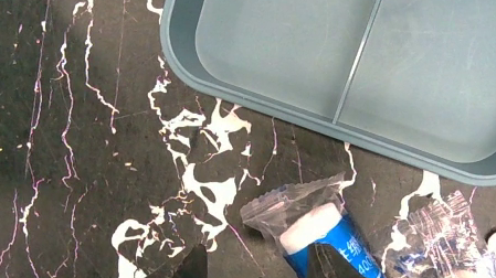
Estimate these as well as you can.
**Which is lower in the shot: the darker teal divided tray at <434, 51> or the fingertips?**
The fingertips.

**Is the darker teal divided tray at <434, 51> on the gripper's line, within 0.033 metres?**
No.

